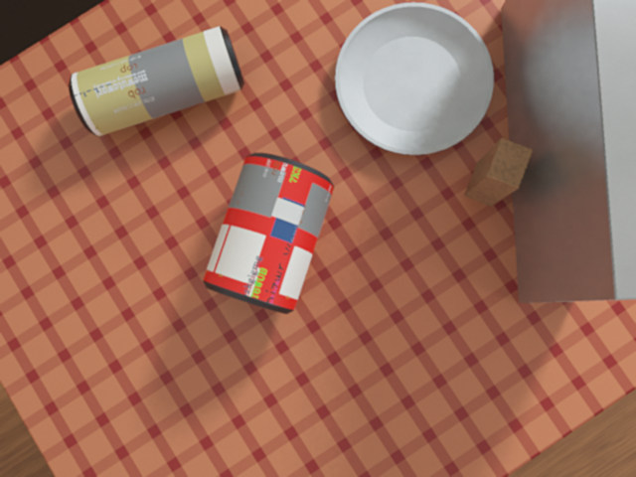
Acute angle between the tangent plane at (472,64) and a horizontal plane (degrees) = 29
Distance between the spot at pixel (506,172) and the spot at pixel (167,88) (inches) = 10.5
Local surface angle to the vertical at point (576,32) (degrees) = 0
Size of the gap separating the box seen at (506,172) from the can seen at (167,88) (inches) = 8.0
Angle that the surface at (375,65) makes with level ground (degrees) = 0
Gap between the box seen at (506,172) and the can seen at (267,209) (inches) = 4.3
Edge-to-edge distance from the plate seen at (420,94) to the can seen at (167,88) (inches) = 3.0
